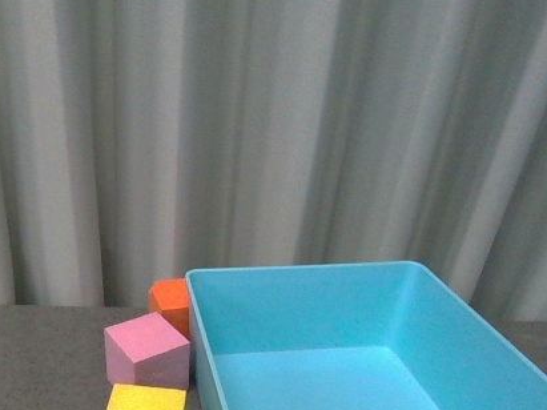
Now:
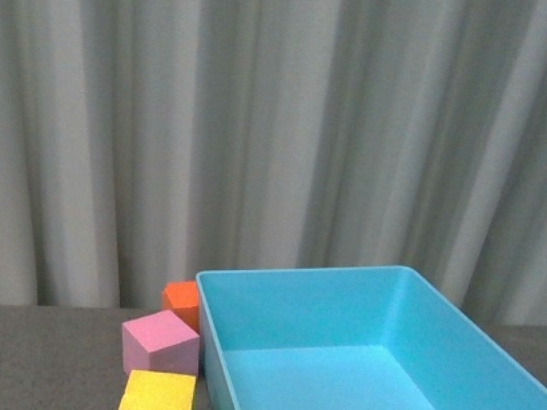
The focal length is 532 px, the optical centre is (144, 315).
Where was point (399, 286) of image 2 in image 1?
[407, 283]
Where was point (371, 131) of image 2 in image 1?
[375, 112]
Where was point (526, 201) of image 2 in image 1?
[541, 188]
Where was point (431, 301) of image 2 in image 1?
[443, 300]
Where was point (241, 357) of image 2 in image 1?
[234, 362]
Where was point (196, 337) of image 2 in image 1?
[186, 343]
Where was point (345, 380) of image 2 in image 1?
[348, 386]
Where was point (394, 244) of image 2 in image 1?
[400, 238]
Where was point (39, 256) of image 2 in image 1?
[15, 251]
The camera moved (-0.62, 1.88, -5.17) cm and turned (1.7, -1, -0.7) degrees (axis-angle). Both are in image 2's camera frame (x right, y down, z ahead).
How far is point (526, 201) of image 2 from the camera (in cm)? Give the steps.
In image 1: (541, 188)
Lens distortion: small
With the camera's turn undone = (541, 188) rotated by (-1.7, 1, 0.7) degrees = (554, 208)
Disparity in x = 554 − 526 = 28 px
Pixels from centre = 554 − 144 = 410 px
Depth = (focal length × move right − pixels from centre × move ahead) ÷ disparity = (532 × (-0.62) − 410 × (-5.17)) ÷ 28 = (-329.84 − (-2119.7)) ÷ 28 = 1789.86 ÷ 28 = 63.9 cm
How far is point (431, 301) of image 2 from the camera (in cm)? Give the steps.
In image 1: (443, 300)
Lens distortion: small
With the camera's turn undone = (443, 300) rotated by (-1.7, 1, 0.7) degrees = (455, 319)
Disparity in x = 455 − 431 = 24 px
Pixels from centre = 455 − 144 = 311 px
Depth = (focal length × move right − pixels from centre × move ahead) ÷ disparity = (532 × (-0.62) − 311 × (-5.17)) ÷ 24 = (-329.84 − (-1607.87)) ÷ 24 = 1278.03 ÷ 24 = 53.3 cm
